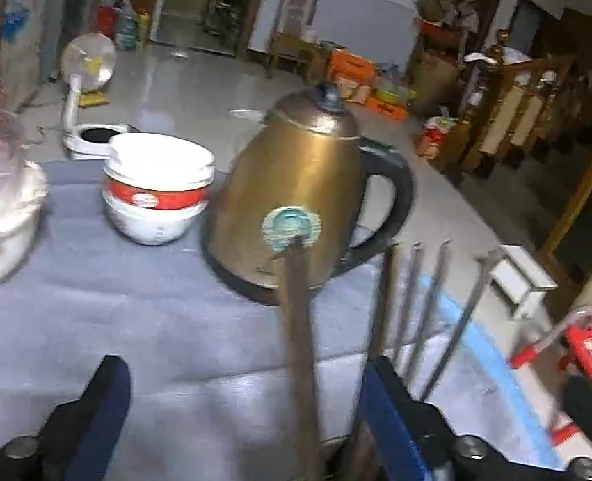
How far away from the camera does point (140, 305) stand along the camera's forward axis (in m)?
0.411

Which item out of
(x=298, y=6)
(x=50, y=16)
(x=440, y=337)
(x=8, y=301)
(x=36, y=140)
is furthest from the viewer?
(x=298, y=6)

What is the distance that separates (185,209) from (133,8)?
160.08 inches

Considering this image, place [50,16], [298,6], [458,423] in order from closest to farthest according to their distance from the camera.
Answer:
[458,423] < [50,16] < [298,6]

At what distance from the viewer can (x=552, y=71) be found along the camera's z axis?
2.729m

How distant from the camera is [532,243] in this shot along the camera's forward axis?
90.09 inches

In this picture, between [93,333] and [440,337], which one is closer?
[93,333]

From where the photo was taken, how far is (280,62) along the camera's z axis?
4.206 m

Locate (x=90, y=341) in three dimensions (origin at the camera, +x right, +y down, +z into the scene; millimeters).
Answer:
(-188, 93, 353)

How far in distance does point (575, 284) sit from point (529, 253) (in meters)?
0.420

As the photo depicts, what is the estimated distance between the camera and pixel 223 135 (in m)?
2.438

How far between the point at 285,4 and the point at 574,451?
433.1 cm

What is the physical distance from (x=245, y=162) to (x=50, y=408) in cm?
30.1

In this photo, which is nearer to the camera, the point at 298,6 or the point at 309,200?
the point at 309,200

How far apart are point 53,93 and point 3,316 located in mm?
2429

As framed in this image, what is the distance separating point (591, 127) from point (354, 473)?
12.686 feet

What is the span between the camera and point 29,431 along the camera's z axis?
10.25 inches

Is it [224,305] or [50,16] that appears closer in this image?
[224,305]

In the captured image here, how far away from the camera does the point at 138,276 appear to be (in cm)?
44.4

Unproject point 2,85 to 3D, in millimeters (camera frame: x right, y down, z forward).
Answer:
(-1315, -734, 1525)

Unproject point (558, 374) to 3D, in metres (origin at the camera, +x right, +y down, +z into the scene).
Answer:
(1.174, 0.564, 1.561)

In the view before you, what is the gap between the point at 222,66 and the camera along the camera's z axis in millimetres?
3791

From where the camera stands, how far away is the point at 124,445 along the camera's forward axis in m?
0.286
